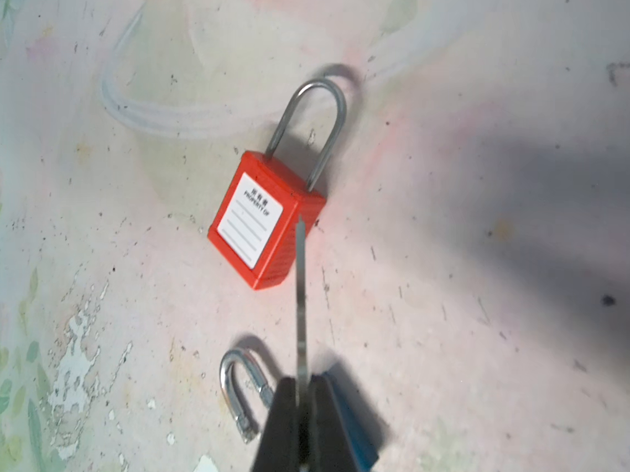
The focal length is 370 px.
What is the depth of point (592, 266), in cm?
11.2
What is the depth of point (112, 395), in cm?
25.4
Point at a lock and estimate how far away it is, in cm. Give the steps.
Position in the image: (269, 198)
Edges: (241, 159), (325, 201)
Size in pixels = √((325 − 241)² + (201 − 159)²) = 94 px
Real size ≈ 4.1 cm
Distance from the camera = focal length × real size ÷ size in pixels = 370 × 4.1 ÷ 94 = 16.1 cm
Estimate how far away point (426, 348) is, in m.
0.14
